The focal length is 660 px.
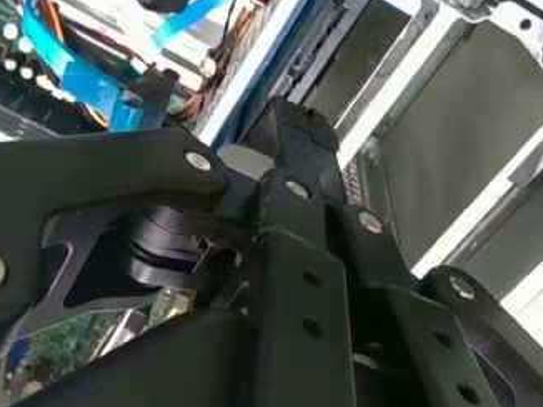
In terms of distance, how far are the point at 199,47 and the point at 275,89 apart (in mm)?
161

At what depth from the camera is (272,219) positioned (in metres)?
0.12

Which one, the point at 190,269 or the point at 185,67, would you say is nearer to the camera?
the point at 190,269

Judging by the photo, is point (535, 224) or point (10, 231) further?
point (535, 224)

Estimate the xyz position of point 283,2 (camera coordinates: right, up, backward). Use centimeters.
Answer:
(0.4, 5.8, -19.0)

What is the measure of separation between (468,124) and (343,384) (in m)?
0.21

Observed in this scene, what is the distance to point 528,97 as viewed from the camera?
0.741 ft

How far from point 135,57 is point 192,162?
0.18 meters

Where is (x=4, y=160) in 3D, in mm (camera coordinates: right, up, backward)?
(-37, 6, -91)

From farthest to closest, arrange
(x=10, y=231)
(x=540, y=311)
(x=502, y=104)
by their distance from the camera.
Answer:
(x=540, y=311), (x=502, y=104), (x=10, y=231)

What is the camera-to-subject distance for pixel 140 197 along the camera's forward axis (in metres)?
0.10

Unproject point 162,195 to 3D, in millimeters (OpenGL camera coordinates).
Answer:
(-18, 1, -107)

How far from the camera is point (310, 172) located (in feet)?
0.47

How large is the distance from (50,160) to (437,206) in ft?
0.67

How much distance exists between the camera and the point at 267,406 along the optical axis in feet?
0.23

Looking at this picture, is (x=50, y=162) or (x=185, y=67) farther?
(x=185, y=67)

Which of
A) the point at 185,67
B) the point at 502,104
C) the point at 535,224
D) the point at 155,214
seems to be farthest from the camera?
the point at 185,67

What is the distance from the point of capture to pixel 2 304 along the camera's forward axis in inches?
2.78

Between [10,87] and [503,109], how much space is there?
24.0 cm

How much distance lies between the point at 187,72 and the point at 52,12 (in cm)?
9.2

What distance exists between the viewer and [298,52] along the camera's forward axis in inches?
7.61

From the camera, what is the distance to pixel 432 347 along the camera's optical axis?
0.10m

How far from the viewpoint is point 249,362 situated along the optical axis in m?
0.08
